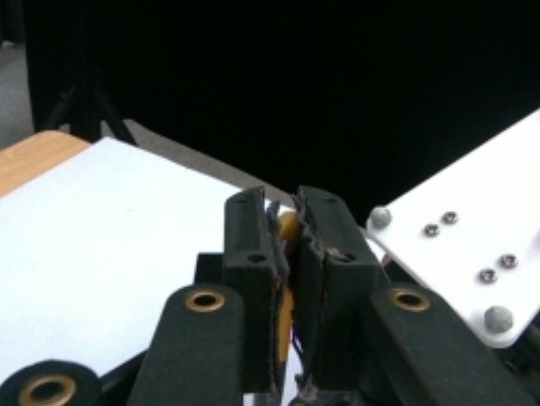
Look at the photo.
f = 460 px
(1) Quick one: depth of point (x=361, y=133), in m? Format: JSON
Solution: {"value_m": 1.143}
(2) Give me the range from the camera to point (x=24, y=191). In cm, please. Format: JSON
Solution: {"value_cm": 49.0}
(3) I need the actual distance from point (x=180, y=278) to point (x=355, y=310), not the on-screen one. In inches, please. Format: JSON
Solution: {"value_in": 14.6}
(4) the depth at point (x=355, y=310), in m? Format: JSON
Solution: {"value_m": 0.082}
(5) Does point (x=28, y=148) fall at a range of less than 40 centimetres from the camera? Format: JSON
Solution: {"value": false}
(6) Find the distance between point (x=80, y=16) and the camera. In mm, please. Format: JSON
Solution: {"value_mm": 1315}
